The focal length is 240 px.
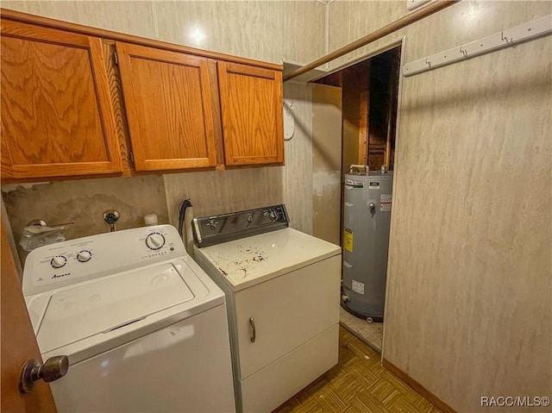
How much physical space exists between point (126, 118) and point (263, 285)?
3.30 feet

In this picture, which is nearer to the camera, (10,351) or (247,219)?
(10,351)

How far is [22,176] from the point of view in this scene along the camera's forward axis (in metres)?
0.93

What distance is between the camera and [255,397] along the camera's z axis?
1.28 meters

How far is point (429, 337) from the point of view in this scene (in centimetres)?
141

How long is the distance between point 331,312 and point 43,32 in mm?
1900

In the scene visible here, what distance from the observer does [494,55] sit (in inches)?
39.2

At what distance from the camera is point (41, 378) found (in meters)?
0.56

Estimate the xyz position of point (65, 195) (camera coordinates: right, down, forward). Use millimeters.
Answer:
(-1095, -58, 1263)

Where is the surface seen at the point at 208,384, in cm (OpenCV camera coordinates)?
(-29, 76, 103)

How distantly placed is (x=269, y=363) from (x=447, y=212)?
121cm

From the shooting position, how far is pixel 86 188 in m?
1.30

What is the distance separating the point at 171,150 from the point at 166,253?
1.85 feet

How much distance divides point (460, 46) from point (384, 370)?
1.96 metres

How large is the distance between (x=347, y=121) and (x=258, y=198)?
1.40m

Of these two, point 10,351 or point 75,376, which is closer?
point 10,351

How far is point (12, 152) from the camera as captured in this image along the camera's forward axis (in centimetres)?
91

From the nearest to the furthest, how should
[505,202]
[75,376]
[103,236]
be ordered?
[75,376], [505,202], [103,236]

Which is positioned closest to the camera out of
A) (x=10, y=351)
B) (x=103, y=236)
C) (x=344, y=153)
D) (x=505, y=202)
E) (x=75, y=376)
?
(x=10, y=351)

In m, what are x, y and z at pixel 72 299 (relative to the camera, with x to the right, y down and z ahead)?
(-0.86, 0.39, 1.02)

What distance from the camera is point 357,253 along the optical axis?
82.5 inches

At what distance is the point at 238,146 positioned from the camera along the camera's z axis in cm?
142

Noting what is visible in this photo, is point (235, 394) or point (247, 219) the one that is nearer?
point (235, 394)
